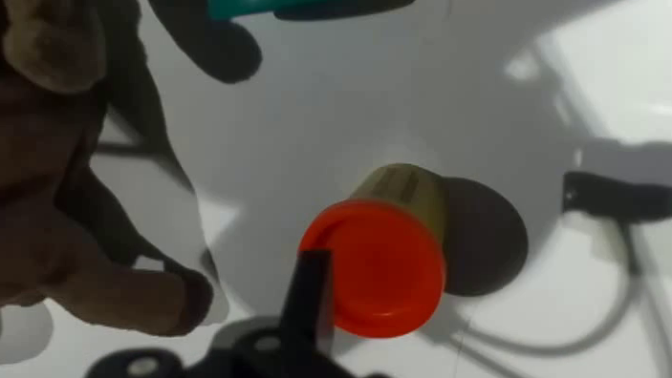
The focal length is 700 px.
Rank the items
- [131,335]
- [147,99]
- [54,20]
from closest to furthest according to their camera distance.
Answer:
[54,20] < [147,99] < [131,335]

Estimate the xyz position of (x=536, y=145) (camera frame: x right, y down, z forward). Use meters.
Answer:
(0.075, -0.016, 0.257)

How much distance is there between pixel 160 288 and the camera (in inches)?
11.94

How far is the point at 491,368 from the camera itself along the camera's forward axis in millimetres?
306

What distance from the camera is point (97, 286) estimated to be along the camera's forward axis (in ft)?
0.919

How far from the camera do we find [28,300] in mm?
276

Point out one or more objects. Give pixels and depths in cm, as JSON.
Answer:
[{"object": "red-lidded tub", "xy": [383, 265], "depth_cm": 24.0}]

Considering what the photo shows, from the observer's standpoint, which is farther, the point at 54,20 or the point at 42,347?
the point at 42,347

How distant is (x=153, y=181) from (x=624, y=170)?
0.655ft

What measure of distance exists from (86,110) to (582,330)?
0.719 ft

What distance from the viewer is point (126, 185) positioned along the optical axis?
325 mm

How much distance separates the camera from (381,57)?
26.3 cm

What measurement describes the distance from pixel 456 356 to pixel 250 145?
0.424ft

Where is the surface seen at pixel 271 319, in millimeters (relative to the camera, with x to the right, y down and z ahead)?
(-29, 61, 332)

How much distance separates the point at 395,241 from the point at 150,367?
13.5 cm

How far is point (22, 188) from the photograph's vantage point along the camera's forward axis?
25.9 cm

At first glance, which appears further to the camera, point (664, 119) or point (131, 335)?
point (131, 335)

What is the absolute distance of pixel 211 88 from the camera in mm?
291
